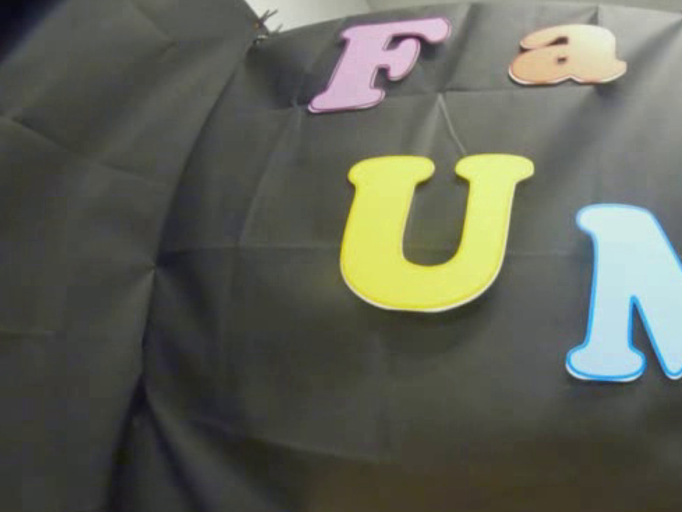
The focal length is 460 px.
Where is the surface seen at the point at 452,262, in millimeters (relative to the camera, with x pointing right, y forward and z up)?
(202, 794, -14)

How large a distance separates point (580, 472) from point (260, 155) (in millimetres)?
1068

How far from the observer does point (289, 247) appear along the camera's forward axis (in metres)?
0.964

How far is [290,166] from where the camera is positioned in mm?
1053

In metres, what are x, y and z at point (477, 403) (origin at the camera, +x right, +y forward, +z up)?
(0.225, 0.693, -0.285)

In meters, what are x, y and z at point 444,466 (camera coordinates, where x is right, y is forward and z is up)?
(0.158, 0.686, -0.415)

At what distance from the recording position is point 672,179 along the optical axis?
0.672 metres

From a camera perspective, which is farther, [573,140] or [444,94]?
[444,94]

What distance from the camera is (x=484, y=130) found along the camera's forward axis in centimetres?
87.9

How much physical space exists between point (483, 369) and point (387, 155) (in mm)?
545

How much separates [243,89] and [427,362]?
1065 mm

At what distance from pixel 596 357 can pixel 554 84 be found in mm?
688

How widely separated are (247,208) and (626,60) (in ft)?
3.109

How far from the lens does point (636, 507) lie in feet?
1.657

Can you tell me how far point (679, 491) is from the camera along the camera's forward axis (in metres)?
0.477

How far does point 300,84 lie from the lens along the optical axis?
3.880ft

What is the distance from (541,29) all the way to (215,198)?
919 mm

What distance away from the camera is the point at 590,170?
0.747m

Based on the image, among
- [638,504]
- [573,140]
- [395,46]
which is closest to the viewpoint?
[638,504]

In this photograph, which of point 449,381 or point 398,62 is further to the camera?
point 398,62

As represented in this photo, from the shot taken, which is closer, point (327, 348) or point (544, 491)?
point (544, 491)

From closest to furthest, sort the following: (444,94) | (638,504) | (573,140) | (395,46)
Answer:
1. (638,504)
2. (573,140)
3. (444,94)
4. (395,46)

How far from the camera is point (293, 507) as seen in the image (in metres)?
0.799
